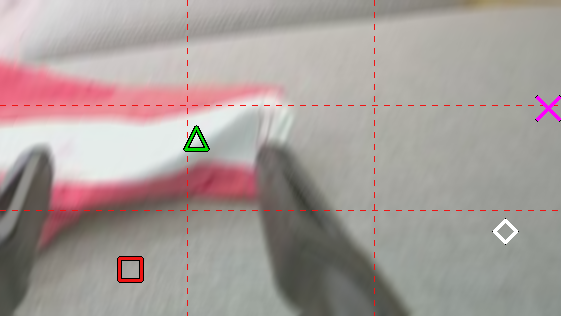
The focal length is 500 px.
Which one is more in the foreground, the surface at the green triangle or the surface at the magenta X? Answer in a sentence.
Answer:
Of the surface at the green triangle and the surface at the magenta X, the camera is closer to the surface at the green triangle.
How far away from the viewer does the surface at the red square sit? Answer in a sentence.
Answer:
The estimated depth of the surface at the red square from the camera is 21.1 cm.
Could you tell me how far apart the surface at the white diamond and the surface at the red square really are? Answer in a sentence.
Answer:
Measured point to point, the surface at the white diamond and the surface at the red square are 15.6 cm apart.
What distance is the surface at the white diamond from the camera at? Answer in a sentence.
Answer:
From where the picture was taken, the surface at the white diamond is about 23.7 cm away.
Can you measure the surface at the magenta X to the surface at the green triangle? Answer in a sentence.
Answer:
The Euclidean distance from the surface at the magenta X to the surface at the green triangle measures 19.9 cm.
